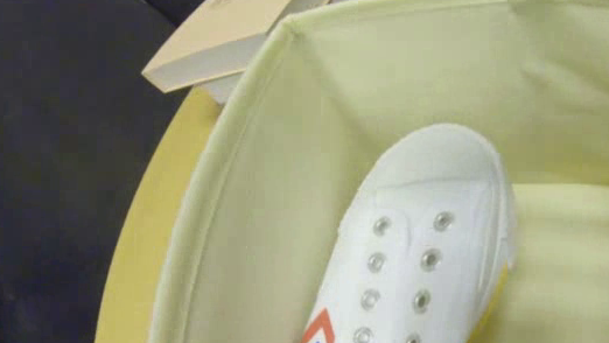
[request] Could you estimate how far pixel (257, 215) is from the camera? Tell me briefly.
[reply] In this image, the depth of pixel (257, 215) is roughly 143 millimeters.
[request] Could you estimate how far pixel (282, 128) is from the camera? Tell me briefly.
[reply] In this image, the depth of pixel (282, 128) is roughly 160 millimeters.
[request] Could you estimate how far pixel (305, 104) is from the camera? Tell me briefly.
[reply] In this image, the depth of pixel (305, 104) is roughly 174 millimeters.
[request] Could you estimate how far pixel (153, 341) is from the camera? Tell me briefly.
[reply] In this image, the depth of pixel (153, 341) is roughly 96 millimeters.
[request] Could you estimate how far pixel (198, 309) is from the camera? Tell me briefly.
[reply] In this image, the depth of pixel (198, 309) is roughly 112 millimeters.
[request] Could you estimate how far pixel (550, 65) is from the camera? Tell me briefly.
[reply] In this image, the depth of pixel (550, 65) is roughly 136 millimeters.
